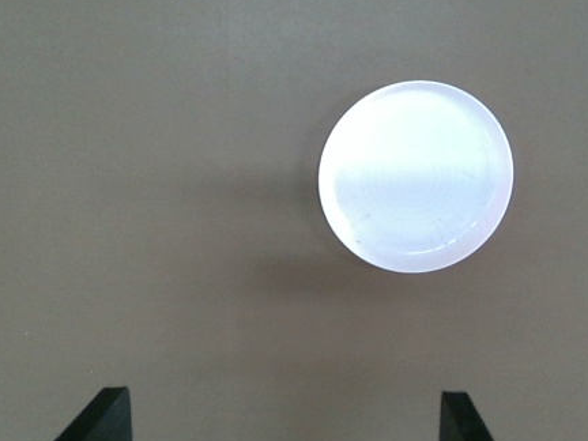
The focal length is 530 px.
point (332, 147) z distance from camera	49.6 centimeters
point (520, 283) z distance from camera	52.7 centimeters
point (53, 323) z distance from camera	56.5 centimeters
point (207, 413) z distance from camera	58.2 centimeters
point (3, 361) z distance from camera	57.9 centimeters
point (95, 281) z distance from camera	55.1 centimeters
